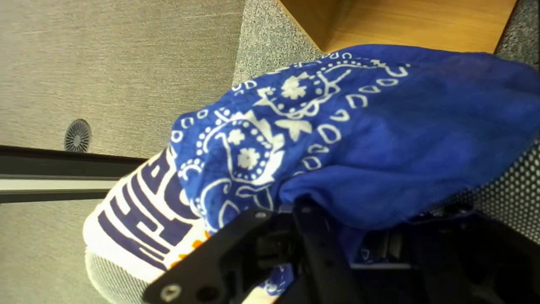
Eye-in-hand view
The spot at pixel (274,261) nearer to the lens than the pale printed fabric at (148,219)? Yes
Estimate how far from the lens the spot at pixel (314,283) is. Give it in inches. Roughly 3.2 in.
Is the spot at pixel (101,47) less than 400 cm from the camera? Yes
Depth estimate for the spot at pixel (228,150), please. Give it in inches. The camera is 5.6 in from the spot at pixel (228,150).
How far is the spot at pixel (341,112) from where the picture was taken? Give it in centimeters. Approximately 13.1 cm.
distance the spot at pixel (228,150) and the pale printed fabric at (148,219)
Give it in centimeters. About 8.5 cm, straight-line.
